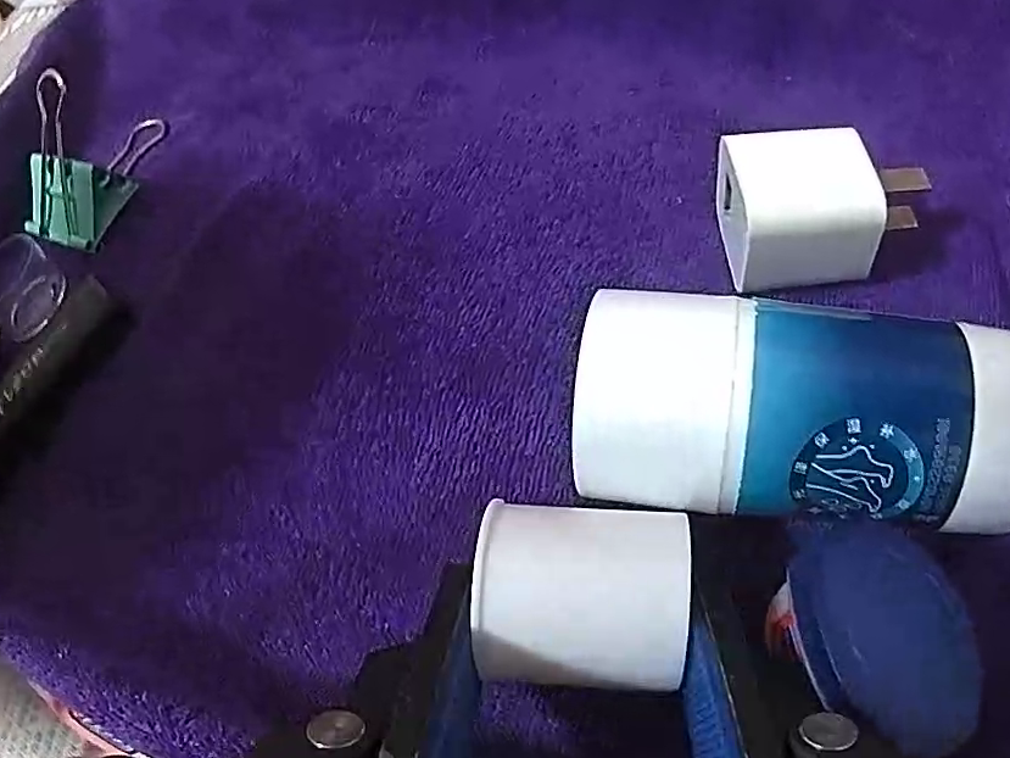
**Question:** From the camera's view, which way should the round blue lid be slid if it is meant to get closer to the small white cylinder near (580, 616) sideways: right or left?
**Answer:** left

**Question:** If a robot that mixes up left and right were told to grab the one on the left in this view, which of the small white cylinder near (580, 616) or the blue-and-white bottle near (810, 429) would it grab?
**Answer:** the blue-and-white bottle

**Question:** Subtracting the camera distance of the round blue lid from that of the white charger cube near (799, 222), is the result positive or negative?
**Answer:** positive

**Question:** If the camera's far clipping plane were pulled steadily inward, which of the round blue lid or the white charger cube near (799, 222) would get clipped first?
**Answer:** the white charger cube

